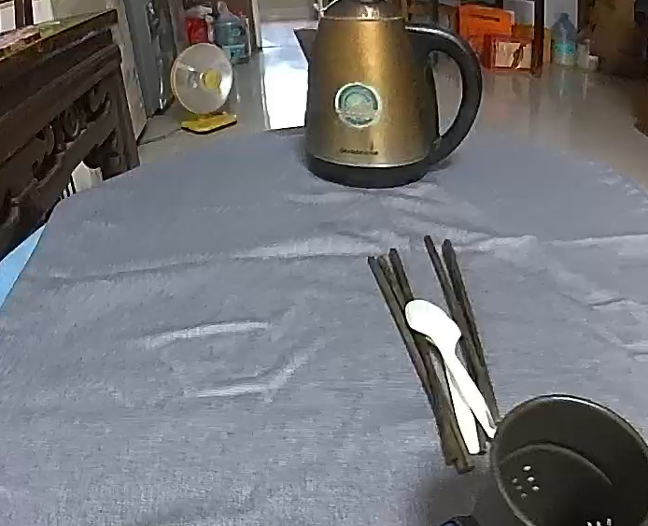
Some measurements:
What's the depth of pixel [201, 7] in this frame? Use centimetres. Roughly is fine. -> Depth: 423 centimetres.
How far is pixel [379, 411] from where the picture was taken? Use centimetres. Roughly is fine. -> The camera is 38 centimetres from pixel [379, 411].
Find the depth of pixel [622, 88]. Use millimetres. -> Roughly 3936 millimetres from the viewpoint.
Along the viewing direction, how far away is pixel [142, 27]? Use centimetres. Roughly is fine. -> Depth: 274 centimetres.
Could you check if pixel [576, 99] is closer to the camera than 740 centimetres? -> yep
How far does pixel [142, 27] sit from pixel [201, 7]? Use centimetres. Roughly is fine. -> Around 169 centimetres.
